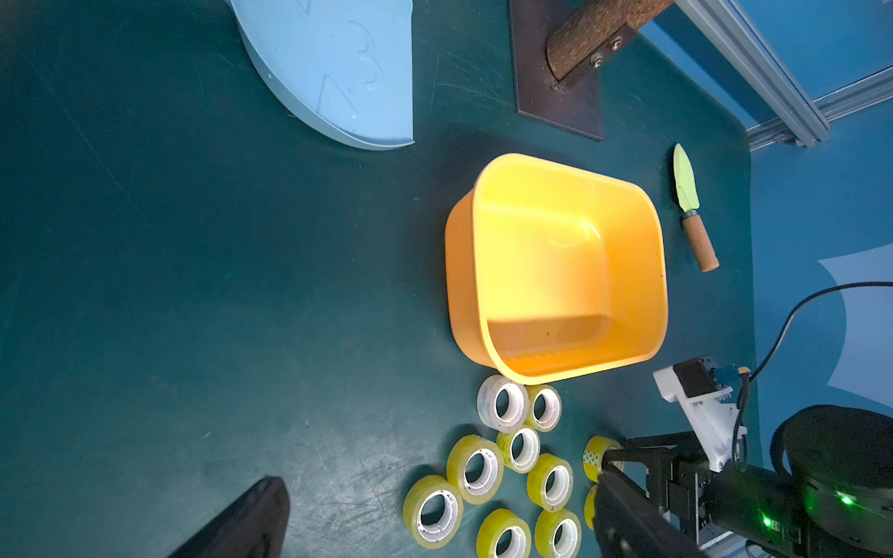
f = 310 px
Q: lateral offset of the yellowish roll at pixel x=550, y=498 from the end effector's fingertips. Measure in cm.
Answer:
Right: 10.5 cm.
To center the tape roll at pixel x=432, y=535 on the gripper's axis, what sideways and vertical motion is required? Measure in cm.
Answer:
Left: 0.6 cm and down: 16.8 cm.
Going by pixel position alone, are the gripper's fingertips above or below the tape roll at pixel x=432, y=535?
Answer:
Above.
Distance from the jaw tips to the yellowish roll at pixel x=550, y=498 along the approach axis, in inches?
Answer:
Approximately 4.9 in.
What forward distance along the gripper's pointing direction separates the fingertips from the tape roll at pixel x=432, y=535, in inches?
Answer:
Approximately 2.8 in.
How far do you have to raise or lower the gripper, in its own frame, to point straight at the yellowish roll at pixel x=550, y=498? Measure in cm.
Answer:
Down: 20.7 cm.
